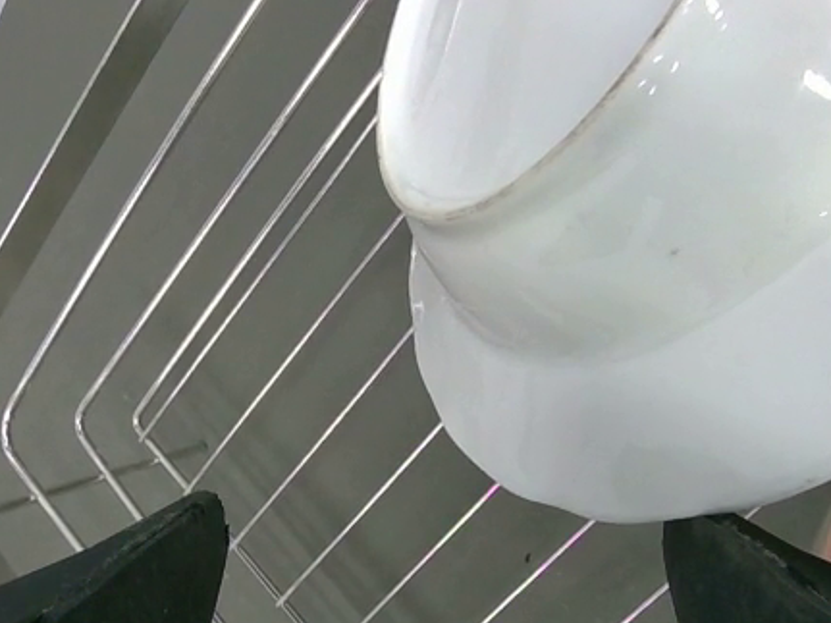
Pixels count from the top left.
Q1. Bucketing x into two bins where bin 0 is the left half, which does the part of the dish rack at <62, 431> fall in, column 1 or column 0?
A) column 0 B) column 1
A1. A)

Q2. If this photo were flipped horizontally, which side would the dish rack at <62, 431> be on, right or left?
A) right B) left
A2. A)

